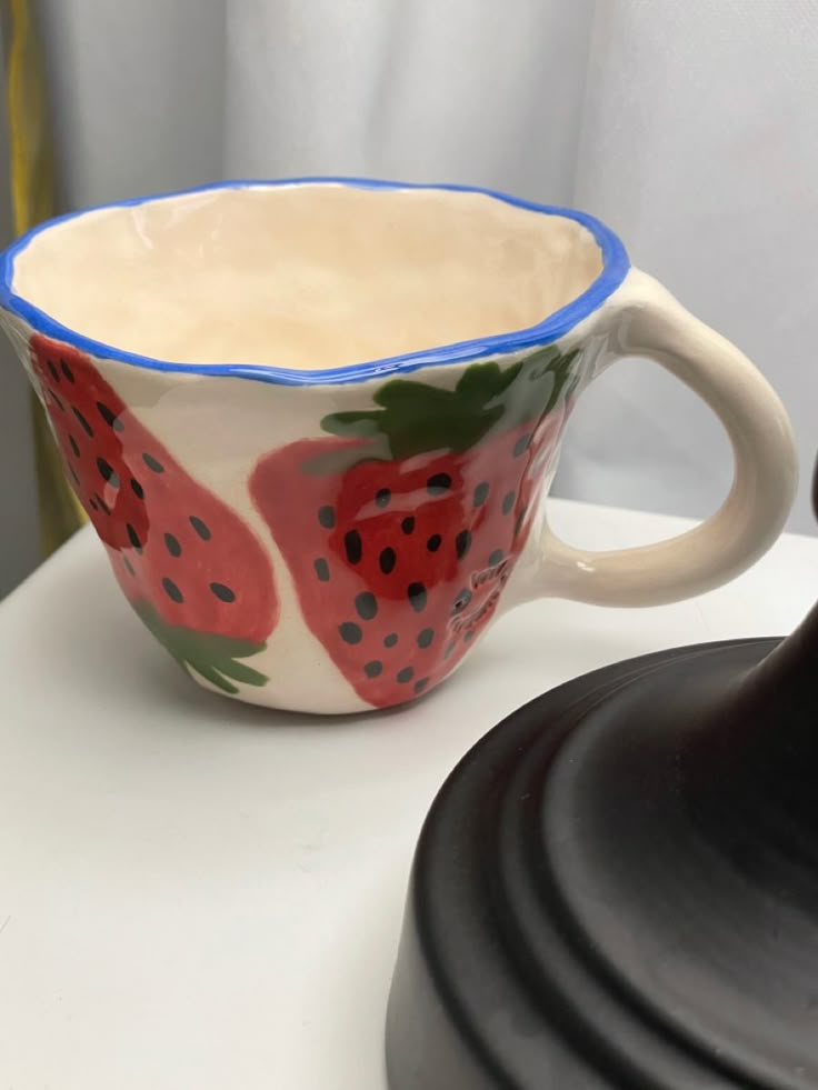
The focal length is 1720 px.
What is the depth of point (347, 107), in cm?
34.0
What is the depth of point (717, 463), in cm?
39.0
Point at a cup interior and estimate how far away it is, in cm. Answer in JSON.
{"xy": [306, 271], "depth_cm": 31.6}
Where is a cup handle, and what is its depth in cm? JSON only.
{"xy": [752, 469], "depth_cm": 26.2}
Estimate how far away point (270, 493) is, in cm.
23.6
